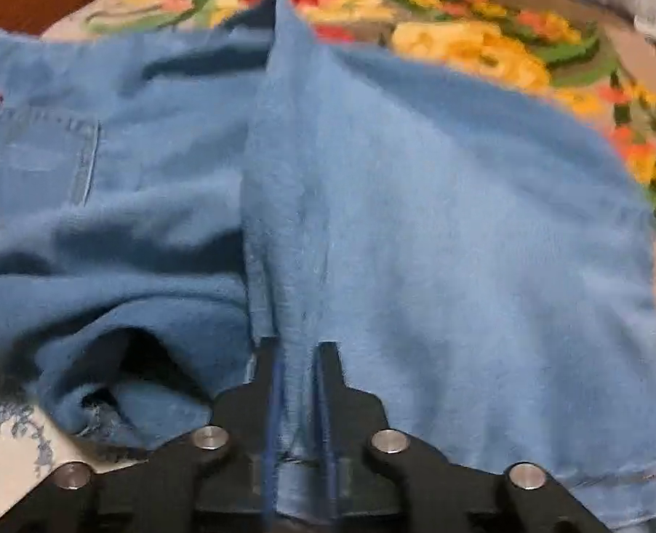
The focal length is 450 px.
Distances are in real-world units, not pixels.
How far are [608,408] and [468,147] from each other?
0.14 m

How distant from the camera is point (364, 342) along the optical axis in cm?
13.8

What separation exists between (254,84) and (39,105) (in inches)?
5.46

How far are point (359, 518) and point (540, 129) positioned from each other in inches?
8.79

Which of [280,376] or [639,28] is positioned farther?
[639,28]

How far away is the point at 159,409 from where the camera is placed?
5.29 inches

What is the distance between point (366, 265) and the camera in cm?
15.0

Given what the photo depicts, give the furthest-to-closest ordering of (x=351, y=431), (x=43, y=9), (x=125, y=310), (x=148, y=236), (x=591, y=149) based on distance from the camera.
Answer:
(x=43, y=9)
(x=591, y=149)
(x=148, y=236)
(x=125, y=310)
(x=351, y=431)

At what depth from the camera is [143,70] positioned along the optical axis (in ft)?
0.74

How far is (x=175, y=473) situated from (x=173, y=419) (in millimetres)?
72

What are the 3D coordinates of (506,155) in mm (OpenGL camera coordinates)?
(90, 54, -207)

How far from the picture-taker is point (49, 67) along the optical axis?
0.23 metres

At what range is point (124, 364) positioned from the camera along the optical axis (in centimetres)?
13.6

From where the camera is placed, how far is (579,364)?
5.60 inches

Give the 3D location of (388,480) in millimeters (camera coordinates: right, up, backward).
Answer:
(11, -38, -73)

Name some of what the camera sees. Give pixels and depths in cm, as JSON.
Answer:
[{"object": "bright floral blanket", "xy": [489, 45], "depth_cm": 76.5}]

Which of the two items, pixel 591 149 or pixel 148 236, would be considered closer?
pixel 148 236

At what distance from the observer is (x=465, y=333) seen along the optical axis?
0.14m
